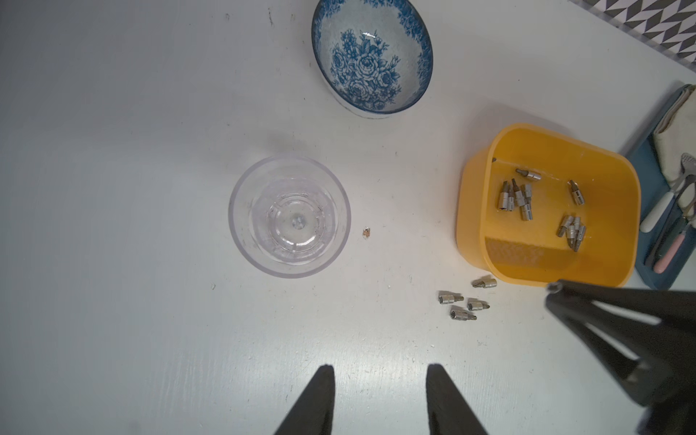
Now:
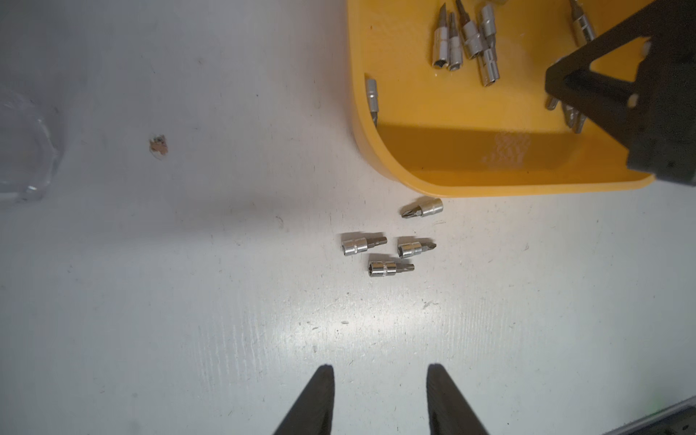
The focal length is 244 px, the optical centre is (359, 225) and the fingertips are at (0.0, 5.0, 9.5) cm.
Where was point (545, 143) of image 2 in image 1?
[555, 255]
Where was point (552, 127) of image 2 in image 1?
[560, 246]
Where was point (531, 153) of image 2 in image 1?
[546, 259]
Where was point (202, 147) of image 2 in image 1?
[384, 235]
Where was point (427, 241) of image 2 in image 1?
[485, 303]
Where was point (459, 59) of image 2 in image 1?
[512, 207]
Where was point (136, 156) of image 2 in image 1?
[355, 237]
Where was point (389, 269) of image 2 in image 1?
[463, 316]
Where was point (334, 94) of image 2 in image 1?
[448, 216]
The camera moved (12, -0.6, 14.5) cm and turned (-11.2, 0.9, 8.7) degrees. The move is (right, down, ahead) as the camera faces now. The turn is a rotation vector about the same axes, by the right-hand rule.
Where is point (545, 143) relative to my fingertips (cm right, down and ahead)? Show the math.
Same point in image 1: (555, 255)
Lens distortion: small, but non-square pixels can throw off triangulation
Depth ≈ 22.2 cm
Right of the camera ≈ 16.9 cm
Down from the camera ≈ -7.1 cm
From the fingertips = (right, down, depth) - fingertips = (16.9, -7.1, 22.2) - (0.0, 5.0, 9.5) = (16.9, -12.1, 12.7) cm
Would closing now pinch that exact spot? no
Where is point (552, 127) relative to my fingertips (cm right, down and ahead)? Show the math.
Same point in image 1: (560, 246)
Lens distortion: small, but non-square pixels can throw off triangulation
Depth ≈ 22.2 cm
Right of the camera ≈ 17.5 cm
Down from the camera ≈ -8.5 cm
From the fingertips = (right, down, depth) - fingertips = (17.5, -8.5, 22.2) - (0.0, 5.0, 9.5) = (17.5, -13.5, 12.7) cm
Would closing now pinch that exact spot? no
